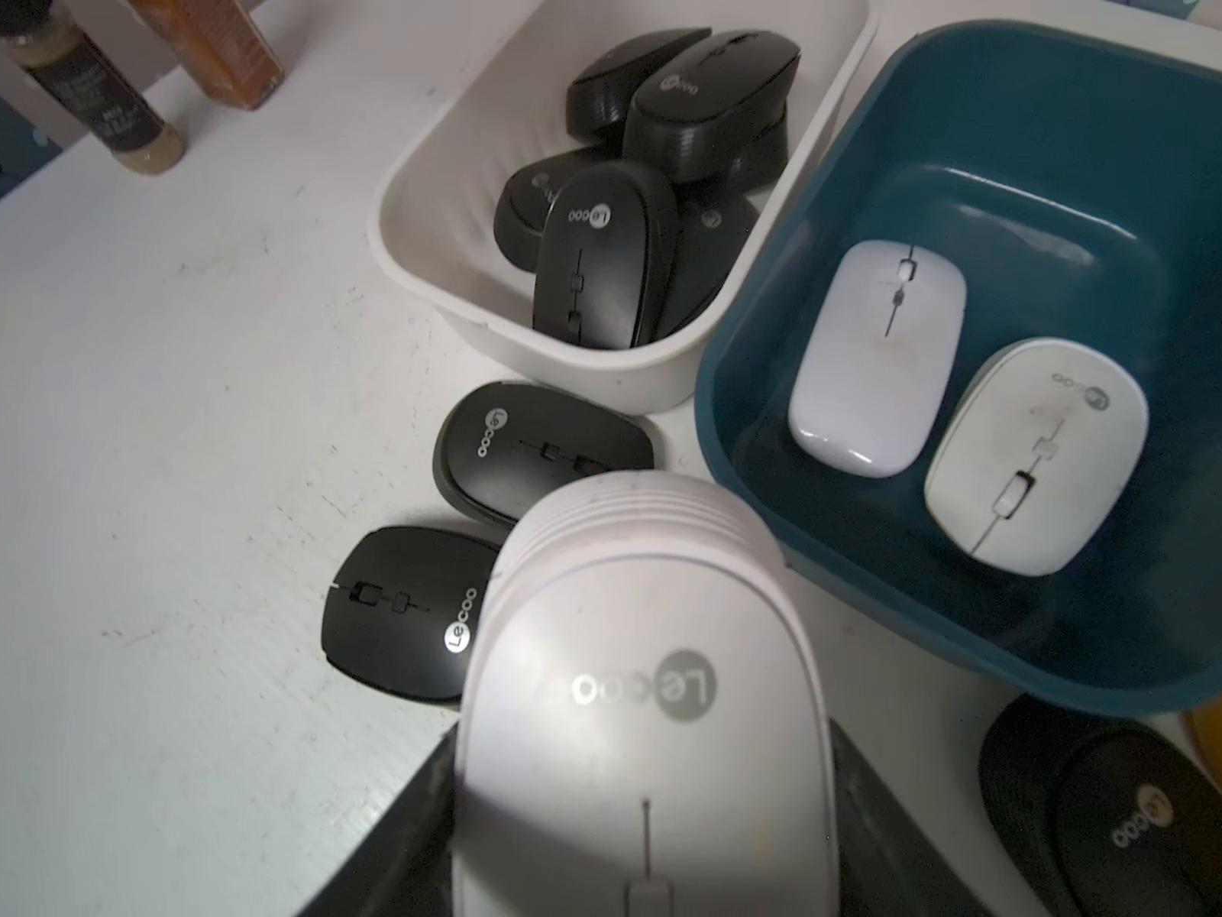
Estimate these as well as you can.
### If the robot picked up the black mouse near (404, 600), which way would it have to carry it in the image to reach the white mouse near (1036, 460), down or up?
up

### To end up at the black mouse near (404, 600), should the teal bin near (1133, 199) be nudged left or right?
left

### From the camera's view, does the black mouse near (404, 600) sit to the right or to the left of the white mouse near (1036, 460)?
left

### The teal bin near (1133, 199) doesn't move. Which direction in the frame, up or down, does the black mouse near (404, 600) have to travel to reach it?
up

